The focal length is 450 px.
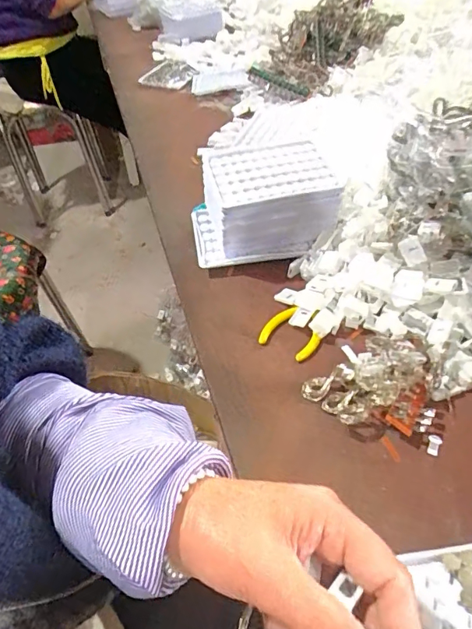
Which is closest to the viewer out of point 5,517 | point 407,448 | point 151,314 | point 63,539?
point 5,517

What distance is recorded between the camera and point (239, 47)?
3.328 ft

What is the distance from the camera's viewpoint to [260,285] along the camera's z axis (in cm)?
49.0

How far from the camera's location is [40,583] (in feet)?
0.811

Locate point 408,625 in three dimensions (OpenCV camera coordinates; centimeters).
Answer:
(7.6, 13.7, 20.0)

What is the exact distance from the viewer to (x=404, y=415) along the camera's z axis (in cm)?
35.3

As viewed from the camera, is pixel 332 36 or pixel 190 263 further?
pixel 332 36

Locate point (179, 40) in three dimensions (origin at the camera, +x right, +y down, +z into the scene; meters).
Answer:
(-0.135, -0.657, 1.084)

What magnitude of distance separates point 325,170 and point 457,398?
0.835 ft

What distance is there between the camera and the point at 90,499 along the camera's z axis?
241 millimetres

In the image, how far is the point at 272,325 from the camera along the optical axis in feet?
1.446

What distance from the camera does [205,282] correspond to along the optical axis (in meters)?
0.496

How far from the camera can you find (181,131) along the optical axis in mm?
794

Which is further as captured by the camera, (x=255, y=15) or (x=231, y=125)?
(x=255, y=15)

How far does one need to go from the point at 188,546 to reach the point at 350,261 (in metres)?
0.333

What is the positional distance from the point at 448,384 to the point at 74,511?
31.4cm

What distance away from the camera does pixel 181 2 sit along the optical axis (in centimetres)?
116.4

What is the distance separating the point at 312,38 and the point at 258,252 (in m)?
0.556

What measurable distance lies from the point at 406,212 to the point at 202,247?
22.0cm

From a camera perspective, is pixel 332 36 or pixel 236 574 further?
pixel 332 36

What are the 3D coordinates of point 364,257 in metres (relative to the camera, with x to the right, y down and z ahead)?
(0.133, -0.059, 0.469)

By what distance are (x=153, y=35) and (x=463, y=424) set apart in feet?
3.906

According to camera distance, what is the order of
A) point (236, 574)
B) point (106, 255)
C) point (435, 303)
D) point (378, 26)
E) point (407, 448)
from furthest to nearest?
point (106, 255) > point (378, 26) > point (435, 303) > point (407, 448) > point (236, 574)
